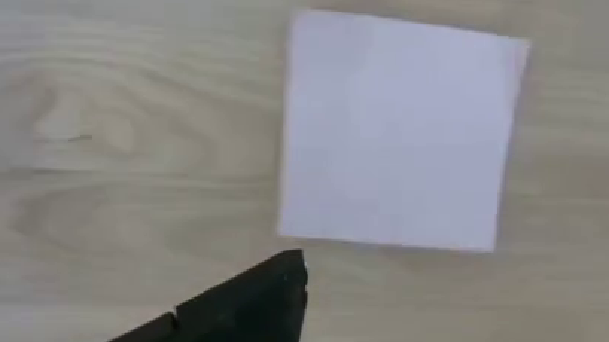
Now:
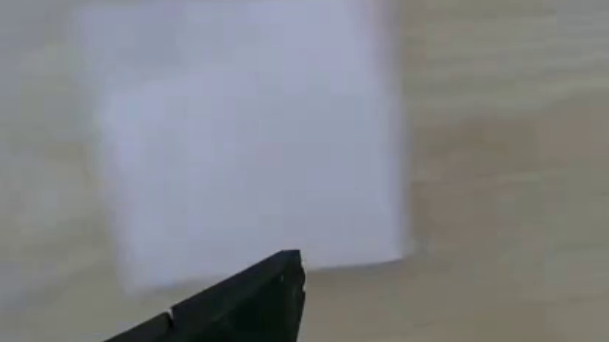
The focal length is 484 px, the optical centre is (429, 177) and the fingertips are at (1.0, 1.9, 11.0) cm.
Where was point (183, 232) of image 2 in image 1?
[326, 200]
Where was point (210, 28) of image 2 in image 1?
[388, 46]
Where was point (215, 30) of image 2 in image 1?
[391, 47]
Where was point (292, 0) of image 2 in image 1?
[455, 33]
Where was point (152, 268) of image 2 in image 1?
[296, 223]
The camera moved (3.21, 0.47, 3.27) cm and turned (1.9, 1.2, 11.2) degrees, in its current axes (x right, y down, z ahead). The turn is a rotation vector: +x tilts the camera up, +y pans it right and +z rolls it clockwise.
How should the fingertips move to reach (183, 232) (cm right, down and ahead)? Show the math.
In image 1: (326, 200)
Lens distortion: small
With the camera's turn undone = (326, 200) rotated by (-1.9, -1.2, -11.2) degrees = (323, 237)
Disparity in x = 323 − 183 = 140 px
Pixels from centre = 323 − 429 = -106 px
Depth = (focal length × move right − pixels from centre × move ahead) ÷ disparity = (484 × 3.21 − (-106) × 3.27) ÷ 140 = (1553.64 − (-346.62)) ÷ 140 = 1900.26 ÷ 140 = 13.6 cm
Right of the camera = (x − centre x) × depth ÷ focal length = (183 − 429) × 13.6 ÷ 484 = -6.9 cm
Down from the camera = (y − centre y) × depth ÷ focal length = (232 − 177) × 13.6 ÷ 484 = 1.5 cm
Offset = (right, down, depth) − fingertips = (-6.9, 1.5, 13.6) − (1.0, 1.9, 11.0) = (-7.9, -0.4, 2.6) cm
Between the fingers? no
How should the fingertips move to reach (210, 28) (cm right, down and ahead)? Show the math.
In image 1: (388, 46)
Lens distortion: small
With the camera's turn undone = (388, 46) rotated by (-1.9, -1.2, -11.2) degrees = (355, 74)
Disparity in x = 355 − 210 = 145 px
Pixels from centre = 355 − 429 = -74 px
Depth = (focal length × move right − pixels from centre × move ahead) ÷ disparity = (484 × 3.21 − (-74) × 3.27) ÷ 145 = (1553.64 − (-241.98)) ÷ 145 = 1795.62 ÷ 145 = 12.4 cm
Right of the camera = (x − centre x) × depth ÷ focal length = (210 − 429) × 12.4 ÷ 484 = -5.6 cm
Down from the camera = (y − centre y) × depth ÷ focal length = (28 − 177) × 12.4 ÷ 484 = -3.8 cm
Offset = (right, down, depth) − fingertips = (-5.6, -3.8, 12.4) − (1.0, 1.9, 11.0) = (-6.6, -5.7, 1.4) cm
Between the fingers? no
